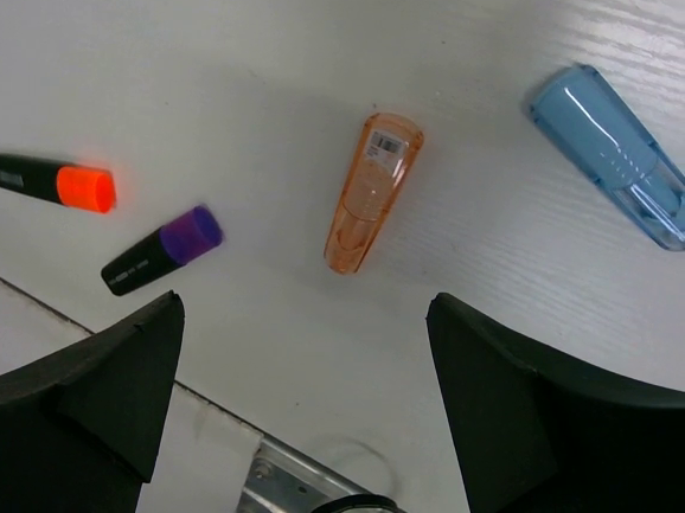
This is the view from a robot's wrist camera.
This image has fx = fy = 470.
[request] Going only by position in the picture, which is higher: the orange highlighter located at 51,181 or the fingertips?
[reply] The orange highlighter located at 51,181 is higher in the picture.
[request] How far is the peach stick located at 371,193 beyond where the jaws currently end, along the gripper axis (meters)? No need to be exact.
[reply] Approx. 0.08 meters.
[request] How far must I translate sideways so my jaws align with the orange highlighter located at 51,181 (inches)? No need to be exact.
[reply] Probably 6 inches left.
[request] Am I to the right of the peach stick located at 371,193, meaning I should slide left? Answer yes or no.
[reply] no
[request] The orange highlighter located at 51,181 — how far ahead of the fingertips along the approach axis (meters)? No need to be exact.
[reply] 0.14 meters forward.
